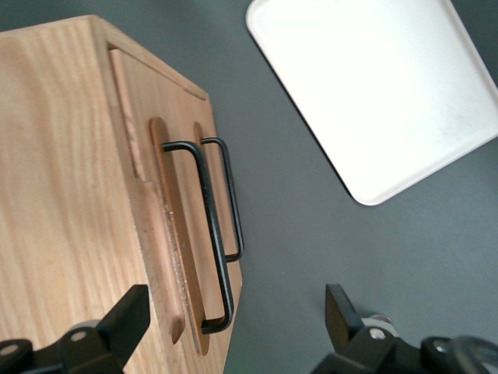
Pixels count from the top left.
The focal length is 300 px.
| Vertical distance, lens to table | 0.518 metres |
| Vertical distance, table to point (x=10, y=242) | 0.339 metres |
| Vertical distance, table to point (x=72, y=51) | 0.338 metres |
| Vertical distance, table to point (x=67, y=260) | 0.340 metres |
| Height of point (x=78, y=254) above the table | 0.340 metres |
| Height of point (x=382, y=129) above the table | 0.000 metres |
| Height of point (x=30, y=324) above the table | 0.341 metres |
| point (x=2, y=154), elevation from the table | 0.339 metres |
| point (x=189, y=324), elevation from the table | 0.299 metres |
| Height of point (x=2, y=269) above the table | 0.339 metres |
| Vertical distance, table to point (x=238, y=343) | 0.000 metres |
